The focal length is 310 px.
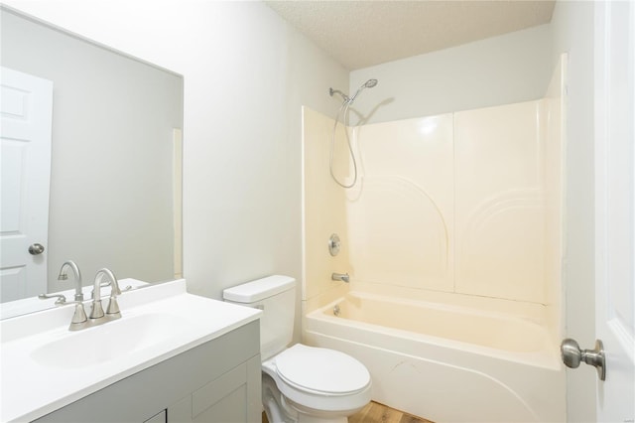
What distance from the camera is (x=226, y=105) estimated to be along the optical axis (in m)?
1.66

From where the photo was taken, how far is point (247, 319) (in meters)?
1.15

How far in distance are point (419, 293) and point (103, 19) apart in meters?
2.54

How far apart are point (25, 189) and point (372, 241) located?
227 cm

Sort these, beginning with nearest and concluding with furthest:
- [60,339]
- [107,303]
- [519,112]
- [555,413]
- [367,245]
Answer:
[60,339] < [107,303] < [555,413] < [519,112] < [367,245]

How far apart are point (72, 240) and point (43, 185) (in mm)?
209

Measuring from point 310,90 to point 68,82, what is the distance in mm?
1560

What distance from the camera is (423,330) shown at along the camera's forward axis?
7.84 feet

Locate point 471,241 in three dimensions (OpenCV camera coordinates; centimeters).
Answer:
(118, 23, 235)

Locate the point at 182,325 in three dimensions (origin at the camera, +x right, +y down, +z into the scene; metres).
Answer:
(-0.49, 0.41, 1.12)

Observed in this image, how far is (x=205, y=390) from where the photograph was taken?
3.21 feet

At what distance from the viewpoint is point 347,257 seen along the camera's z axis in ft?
9.25

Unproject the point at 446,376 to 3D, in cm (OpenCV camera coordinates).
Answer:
(73, 94, 174)

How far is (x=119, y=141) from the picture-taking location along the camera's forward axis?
1.24m

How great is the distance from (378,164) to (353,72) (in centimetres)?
93

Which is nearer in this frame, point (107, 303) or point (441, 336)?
point (107, 303)

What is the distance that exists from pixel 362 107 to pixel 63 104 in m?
2.28

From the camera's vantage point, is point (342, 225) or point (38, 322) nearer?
point (38, 322)

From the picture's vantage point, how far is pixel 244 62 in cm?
177

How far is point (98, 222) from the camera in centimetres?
117

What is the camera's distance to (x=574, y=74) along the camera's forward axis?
52.4 inches

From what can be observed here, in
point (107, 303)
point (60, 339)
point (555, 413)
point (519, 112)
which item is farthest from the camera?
point (519, 112)

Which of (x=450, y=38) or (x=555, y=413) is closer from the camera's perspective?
(x=555, y=413)
